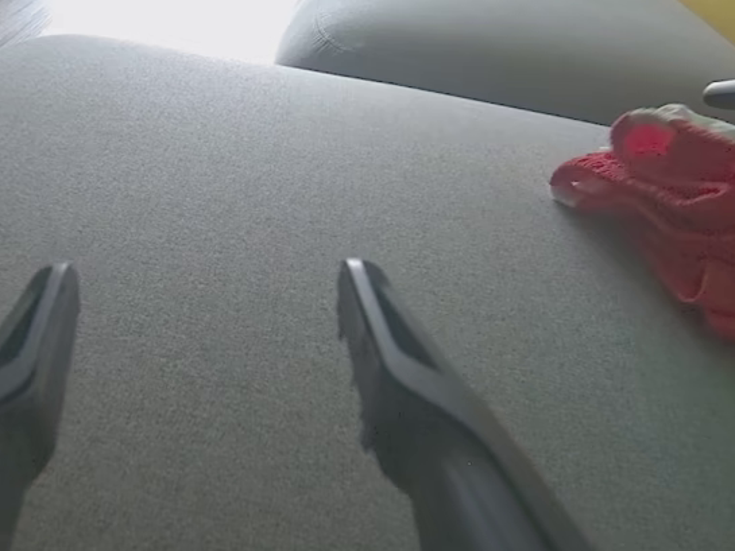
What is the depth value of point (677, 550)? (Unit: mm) 271
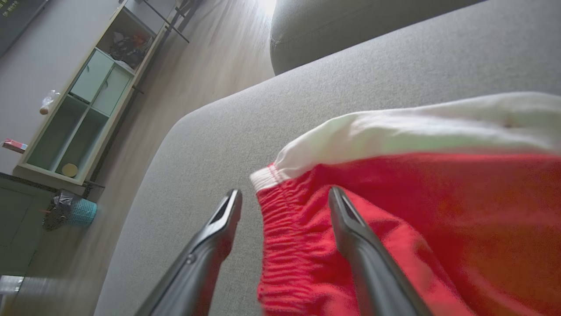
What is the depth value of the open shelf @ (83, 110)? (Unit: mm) 1564
